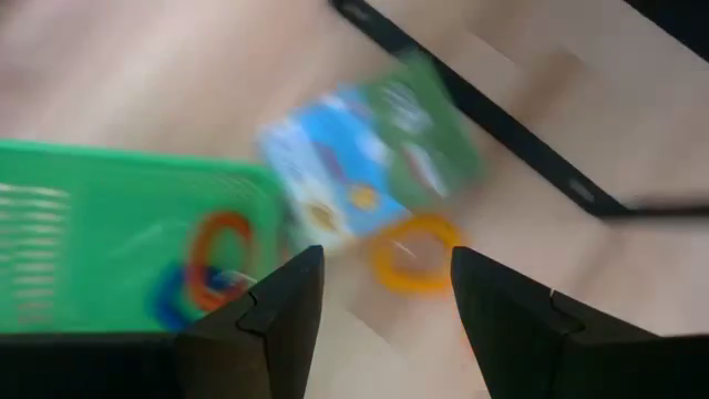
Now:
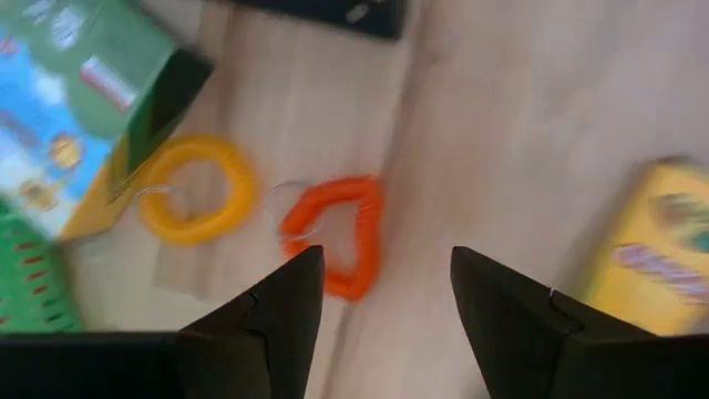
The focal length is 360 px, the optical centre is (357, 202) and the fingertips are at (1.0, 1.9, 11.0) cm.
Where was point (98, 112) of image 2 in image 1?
[404, 182]
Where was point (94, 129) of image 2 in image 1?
[394, 191]
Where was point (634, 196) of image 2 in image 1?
out of view
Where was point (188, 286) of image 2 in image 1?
[374, 322]
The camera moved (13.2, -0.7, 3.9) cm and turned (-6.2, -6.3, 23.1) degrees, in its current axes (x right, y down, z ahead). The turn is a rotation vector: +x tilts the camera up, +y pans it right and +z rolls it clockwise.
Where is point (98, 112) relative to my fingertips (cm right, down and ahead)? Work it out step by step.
Match in image 1: (404, 182)
Lens distortion: small
Without the rotation = (404, 182) rotated by (6.2, 6.3, -23.1) degrees = (425, 117)
Parallax in x = 425 − 98 = 327 px
Pixels from centre = 425 − 357 = 68 px
Depth = (focal length × move right − pixels from centre × move ahead) ÷ parallax = (360 × 13.2 − 68 × 3.9) ÷ 327 = (4752 − 265.2) ÷ 327 = 4486.8 ÷ 327 = 13.7 cm
Right of the camera ≈ -10.0 cm
Down from the camera ≈ -3.5 cm
From the fingertips = (right, down, depth) − fingertips = (-10.0, -3.5, 13.7) − (1.0, 1.9, 11.0) = (-11.0, -5.4, 2.7) cm
Between the fingers? no
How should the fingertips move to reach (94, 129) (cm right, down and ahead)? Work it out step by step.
Match in image 1: (394, 191)
Lens distortion: small
Without the rotation = (394, 191) rotated by (6.2, 6.3, -23.1) degrees = (419, 130)
Parallax in x = 419 − 94 = 325 px
Pixels from centre = 419 − 357 = 62 px
Depth = (focal length × move right − pixels from centre × move ahead) ÷ parallax = (360 × 13.2 − 62 × 3.9) ÷ 325 = (4752 − 241.8) ÷ 325 = 4510.2 ÷ 325 = 13.9 cm
Right of the camera ≈ -10.3 cm
Down from the camera ≈ -2.9 cm
From the fingertips = (right, down, depth) − fingertips = (-10.3, -2.9, 13.9) − (1.0, 1.9, 11.0) = (-11.3, -4.8, 2.9) cm
Between the fingers? no
